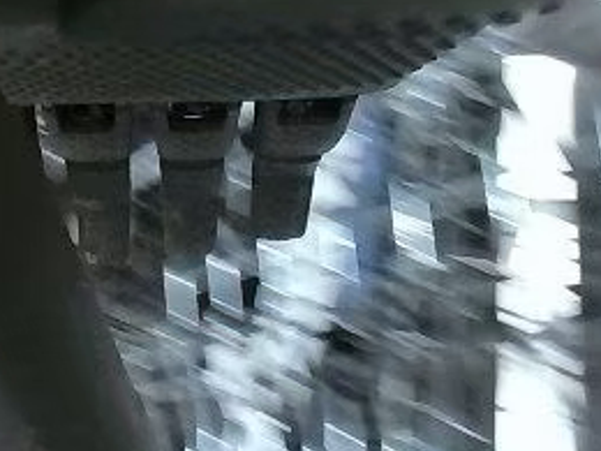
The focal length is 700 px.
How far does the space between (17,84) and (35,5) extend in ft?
0.047

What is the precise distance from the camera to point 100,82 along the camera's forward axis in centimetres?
7.1

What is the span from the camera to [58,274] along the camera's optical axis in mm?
61

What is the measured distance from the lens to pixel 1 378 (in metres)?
0.052

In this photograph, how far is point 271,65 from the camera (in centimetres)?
7.3

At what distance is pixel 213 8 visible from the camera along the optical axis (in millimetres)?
60

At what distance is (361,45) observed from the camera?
0.071 meters

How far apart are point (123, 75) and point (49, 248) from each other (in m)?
0.020

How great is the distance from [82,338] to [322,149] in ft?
0.262

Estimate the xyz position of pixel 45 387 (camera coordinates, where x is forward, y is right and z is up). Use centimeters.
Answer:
(5.6, -2.2, -1.3)

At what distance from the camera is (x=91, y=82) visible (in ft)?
0.231

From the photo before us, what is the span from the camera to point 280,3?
61 mm

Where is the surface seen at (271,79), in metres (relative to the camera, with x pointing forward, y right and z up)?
(0.077, -0.003, 0.015)

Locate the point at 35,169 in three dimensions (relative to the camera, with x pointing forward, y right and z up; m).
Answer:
(0.060, -0.023, 0.005)

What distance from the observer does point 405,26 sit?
6.9cm
